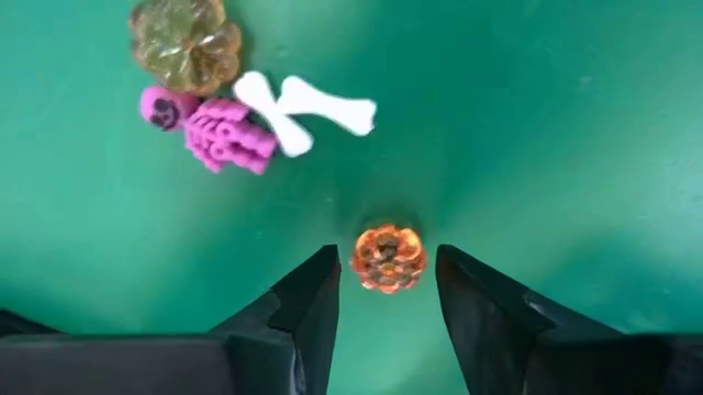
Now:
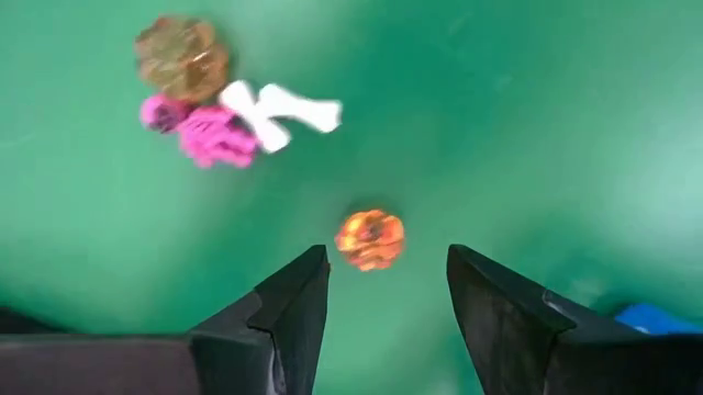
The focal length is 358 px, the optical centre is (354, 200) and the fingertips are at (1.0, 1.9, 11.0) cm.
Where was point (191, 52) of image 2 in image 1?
[198, 33]
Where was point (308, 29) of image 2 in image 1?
[342, 6]
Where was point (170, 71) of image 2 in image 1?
[172, 57]
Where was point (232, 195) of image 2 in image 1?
[241, 203]
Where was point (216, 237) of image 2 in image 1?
[223, 247]
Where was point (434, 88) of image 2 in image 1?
[492, 84]
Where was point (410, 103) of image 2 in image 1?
[460, 102]
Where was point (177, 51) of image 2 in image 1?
[180, 31]
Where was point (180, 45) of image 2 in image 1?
[184, 24]
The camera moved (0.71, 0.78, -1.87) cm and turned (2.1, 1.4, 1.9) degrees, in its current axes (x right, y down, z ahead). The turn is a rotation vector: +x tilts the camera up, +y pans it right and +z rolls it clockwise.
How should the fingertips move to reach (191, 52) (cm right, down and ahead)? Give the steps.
In image 1: (198, 33)
Lens distortion: small
Without the rotation = (198, 33) rotated by (-2.1, -1.4, -1.9) degrees = (185, 52)
Parallax in x = 185 - 191 = -6 px, too small to triangulate
Depth ≈ 9.8 cm
Right of the camera = (x - centre x) · depth / focal length = (191 - 354) · 9.8 / 358 = -4.5 cm
Down from the camera = (y - centre y) · depth / focal length = (52 - 200) · 9.8 / 358 = -4.1 cm
Offset = (right, down, depth) - fingertips = (-4.5, -4.1, 9.8) - (1.0, 1.9, 11.0) = (-5.5, -6.0, -1.2) cm
Between the fingers? no
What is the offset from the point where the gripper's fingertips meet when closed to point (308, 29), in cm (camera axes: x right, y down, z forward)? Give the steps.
In image 1: (342, 6)
Lens distortion: small
Without the rotation = (342, 6) rotated by (-2.1, -1.4, -1.9) degrees = (327, 23)
Parallax in x = 327 - 308 = 19 px
Pixels from centre = 327 - 354 = -27 px
Depth = (focal length · move right - pixels from centre · move ahead) / parallax = (358 · 0.71 - (-27) · (-1.87)) / 19 = (254.18 - 50.49) / 19 = 203.69 / 19 = 10.7 cm
Right of the camera = (x - centre x) · depth / focal length = (308 - 354) · 10.7 / 358 = -1.4 cm
Down from the camera = (y - centre y) · depth / focal length = (29 - 200) · 10.7 / 358 = -5.1 cm
Offset = (right, down, depth) - fingertips = (-1.4, -5.1, 10.7) - (1.0, 1.9, 11.0) = (-2.4, -7.0, -0.3) cm
Between the fingers? no
